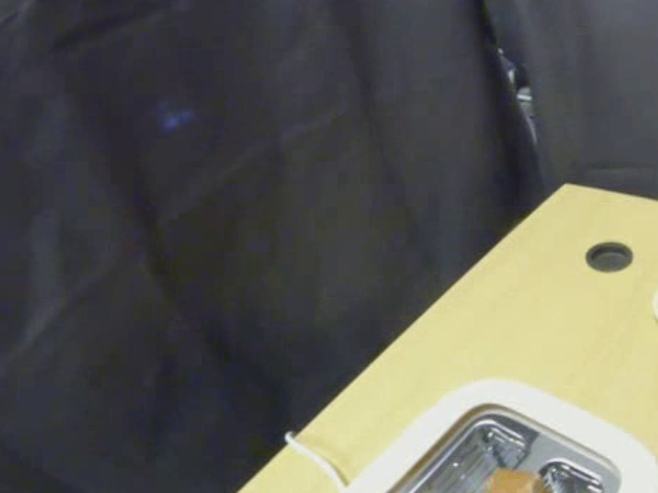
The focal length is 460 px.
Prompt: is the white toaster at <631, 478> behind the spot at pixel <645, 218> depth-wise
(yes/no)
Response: No.

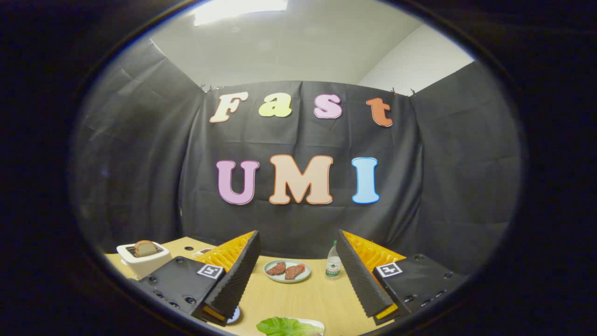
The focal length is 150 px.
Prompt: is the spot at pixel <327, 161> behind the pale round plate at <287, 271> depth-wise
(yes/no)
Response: Yes.

